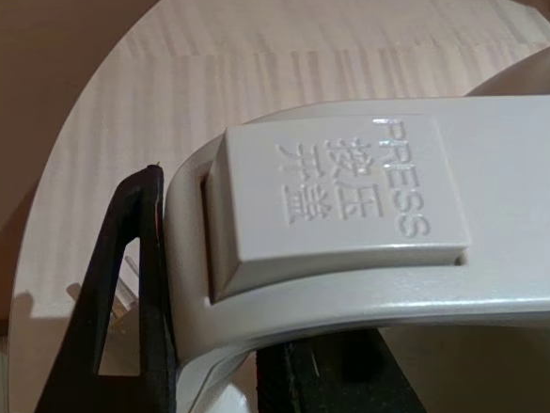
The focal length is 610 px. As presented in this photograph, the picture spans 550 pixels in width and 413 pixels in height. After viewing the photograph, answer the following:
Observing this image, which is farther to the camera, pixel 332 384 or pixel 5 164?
pixel 5 164

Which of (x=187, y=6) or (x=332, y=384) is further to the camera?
(x=187, y=6)

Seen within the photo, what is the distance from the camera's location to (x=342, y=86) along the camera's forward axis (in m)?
0.308

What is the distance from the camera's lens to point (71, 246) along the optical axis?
0.236 metres

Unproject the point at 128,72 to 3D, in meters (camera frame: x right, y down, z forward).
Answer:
(-0.070, -0.064, 0.281)

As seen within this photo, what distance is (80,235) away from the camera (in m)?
0.238

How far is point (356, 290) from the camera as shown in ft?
0.285

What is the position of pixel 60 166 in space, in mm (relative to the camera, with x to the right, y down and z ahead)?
(-92, -18, 249)

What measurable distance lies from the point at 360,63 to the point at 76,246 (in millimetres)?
171

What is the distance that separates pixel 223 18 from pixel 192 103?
0.190 feet

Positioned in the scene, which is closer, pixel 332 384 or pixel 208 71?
pixel 332 384

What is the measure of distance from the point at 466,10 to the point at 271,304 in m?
0.312

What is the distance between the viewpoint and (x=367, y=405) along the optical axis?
0.282 ft

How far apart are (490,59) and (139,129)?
19.1cm

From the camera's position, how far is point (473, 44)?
345 millimetres

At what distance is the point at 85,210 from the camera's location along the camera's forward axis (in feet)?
0.797

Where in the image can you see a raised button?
(337,200)

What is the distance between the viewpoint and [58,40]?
0.472 meters
